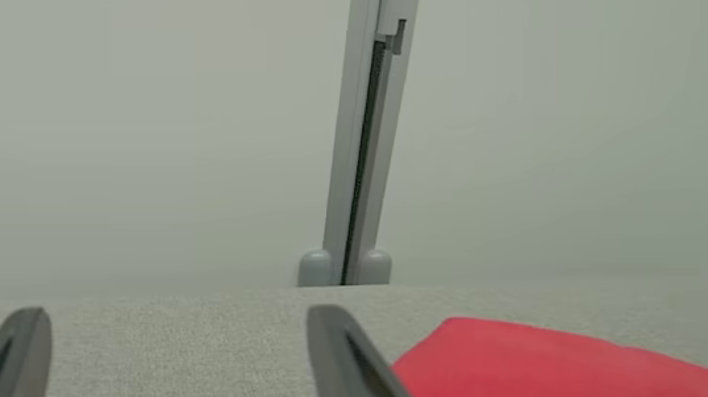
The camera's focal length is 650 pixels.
- Please determine how far apart the spot at pixel [9, 214] and the spot at pixel [487, 87] are. (in centimetres)
- roughly 54.9 cm
- Range to the spot at pixel [442, 201], in centimetres?
- roughly 82.0 cm
- Let me know the depth of the spot at pixel [9, 214]. (in centimetres)
- roughly 66.9 cm
- Please determine how far apart the spot at pixel [562, 163] and the spot at pixel [442, 201] are. (in centimetres)
- roughly 14.4 cm
- Say the depth of the spot at pixel [390, 82]. (in centimetres)
- roughly 74.6 cm
- How much distance separates the camera from the spot at pixel [562, 163], in centimetres?
- roughly 84.2 cm
- Camera-to-spot at pixel [299, 168] range, in centimetres?
- roughly 75.4 cm
